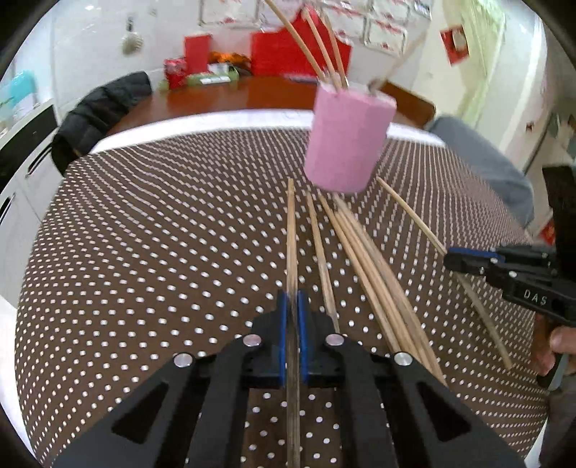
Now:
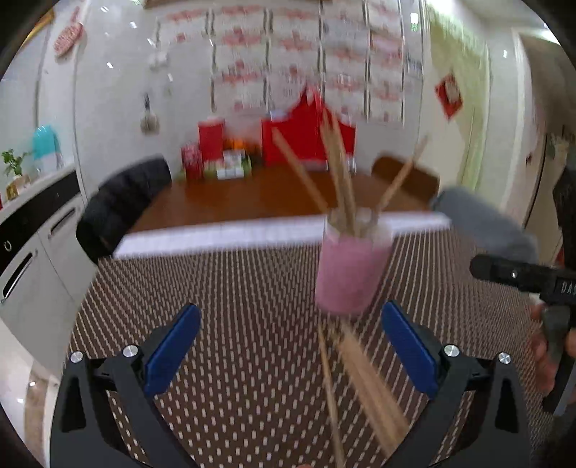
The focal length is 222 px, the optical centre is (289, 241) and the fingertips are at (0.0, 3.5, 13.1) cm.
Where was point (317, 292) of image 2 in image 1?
[307, 166]
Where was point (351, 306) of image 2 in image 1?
[345, 179]
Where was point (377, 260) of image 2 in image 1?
[377, 119]
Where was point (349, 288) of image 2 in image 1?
[345, 151]
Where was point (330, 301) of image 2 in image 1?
[323, 171]
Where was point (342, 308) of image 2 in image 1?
[335, 183]
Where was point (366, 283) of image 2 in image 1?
[364, 146]
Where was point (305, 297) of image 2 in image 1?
[293, 169]
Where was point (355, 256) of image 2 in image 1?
[352, 106]
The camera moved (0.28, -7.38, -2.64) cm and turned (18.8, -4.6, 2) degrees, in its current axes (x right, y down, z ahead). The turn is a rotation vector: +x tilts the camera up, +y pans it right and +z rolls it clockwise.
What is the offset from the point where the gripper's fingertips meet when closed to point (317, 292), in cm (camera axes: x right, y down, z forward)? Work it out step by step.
In image 1: (307, 166)
Lens distortion: too large to triangulate
Estimated depth ≈ 27.6 cm
Right of the camera ≈ 3.5 cm
Down from the camera ≈ 6.5 cm
From the fingertips = (right, down, depth) − fingertips = (3.5, 6.5, 27.6) − (0.0, 3.5, 13.1) = (3.5, 3.0, 14.5) cm
If I closed now, would that point be between the fingertips? no
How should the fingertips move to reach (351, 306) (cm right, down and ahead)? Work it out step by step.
In image 1: (345, 179)
Lens distortion: too large to triangulate
Estimated depth ≈ 25.2 cm
Right of the camera ≈ 7.4 cm
Down from the camera ≈ 7.9 cm
From the fingertips = (right, down, depth) − fingertips = (7.4, 7.9, 25.2) − (0.0, 3.5, 13.1) = (7.4, 4.4, 12.1) cm
If I closed now, would that point be between the fingertips? no
